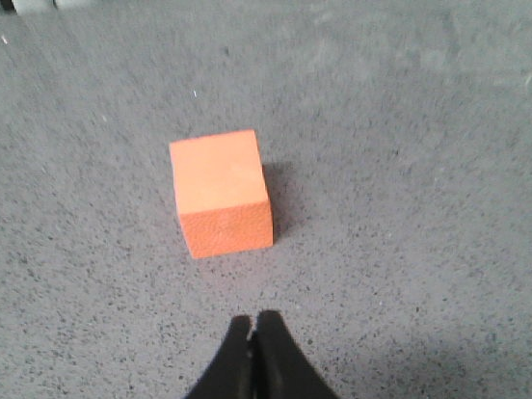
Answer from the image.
| the orange cube seen at column 220, row 185 separation from fingertips (inches) | 7.7 |
